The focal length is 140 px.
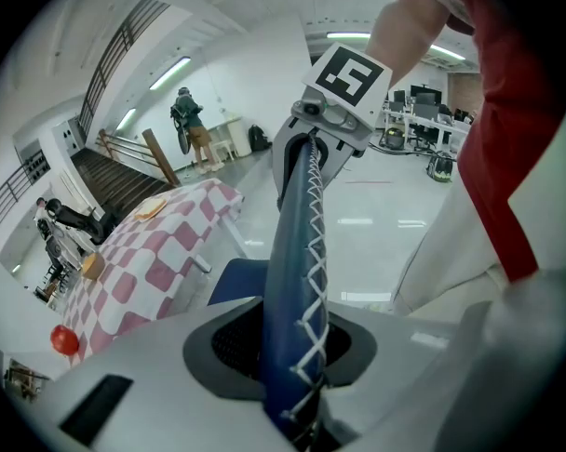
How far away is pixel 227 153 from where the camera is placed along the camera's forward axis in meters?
2.602

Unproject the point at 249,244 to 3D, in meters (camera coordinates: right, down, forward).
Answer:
(-0.302, 0.167, 1.253)

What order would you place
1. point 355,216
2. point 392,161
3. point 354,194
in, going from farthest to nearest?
1. point 392,161
2. point 354,194
3. point 355,216

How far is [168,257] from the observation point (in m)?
0.298

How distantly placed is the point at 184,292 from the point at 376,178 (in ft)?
7.892

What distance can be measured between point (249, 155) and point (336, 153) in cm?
280.9

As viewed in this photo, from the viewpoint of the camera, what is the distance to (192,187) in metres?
0.482

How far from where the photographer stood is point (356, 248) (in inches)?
39.10

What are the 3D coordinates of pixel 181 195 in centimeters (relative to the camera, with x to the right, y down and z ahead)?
(-38.1, -11.6, 44.9)

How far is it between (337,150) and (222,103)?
3.397 m

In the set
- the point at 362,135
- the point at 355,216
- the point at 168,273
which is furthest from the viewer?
the point at 355,216

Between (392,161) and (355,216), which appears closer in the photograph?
(355,216)

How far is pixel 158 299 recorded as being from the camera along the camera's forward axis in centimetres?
25.1

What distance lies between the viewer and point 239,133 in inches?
91.49

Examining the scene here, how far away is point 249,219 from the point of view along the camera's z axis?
152.1 centimetres

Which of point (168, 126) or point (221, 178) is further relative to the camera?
point (168, 126)

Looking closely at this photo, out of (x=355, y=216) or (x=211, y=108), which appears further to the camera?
(x=211, y=108)

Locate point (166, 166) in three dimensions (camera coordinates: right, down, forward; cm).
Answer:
(-229.3, -120.7, 215.1)

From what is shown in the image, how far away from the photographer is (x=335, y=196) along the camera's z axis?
1.481 metres

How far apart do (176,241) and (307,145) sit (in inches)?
15.53

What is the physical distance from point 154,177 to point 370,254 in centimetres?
395.8

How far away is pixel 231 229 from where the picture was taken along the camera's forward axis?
647 mm

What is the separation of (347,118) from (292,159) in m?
0.085
